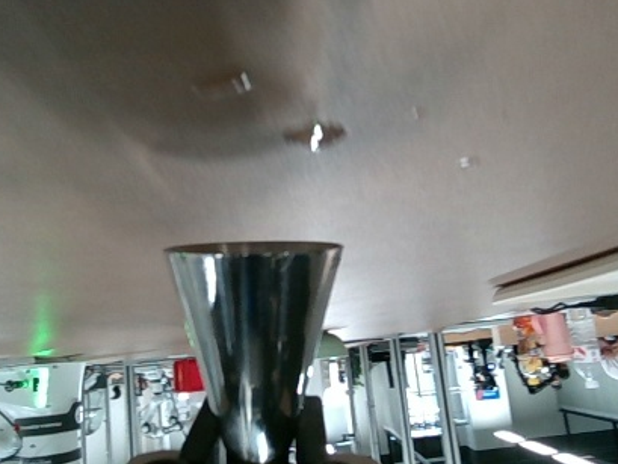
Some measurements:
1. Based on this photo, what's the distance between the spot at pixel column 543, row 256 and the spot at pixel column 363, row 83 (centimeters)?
Around 30.9 centimeters
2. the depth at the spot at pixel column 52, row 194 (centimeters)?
Around 15.9 centimeters
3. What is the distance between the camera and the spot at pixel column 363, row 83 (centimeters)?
Around 11.4 centimeters
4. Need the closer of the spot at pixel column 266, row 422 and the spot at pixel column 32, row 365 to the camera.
The spot at pixel column 266, row 422
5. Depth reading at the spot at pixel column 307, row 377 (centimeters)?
Around 13.4 centimeters
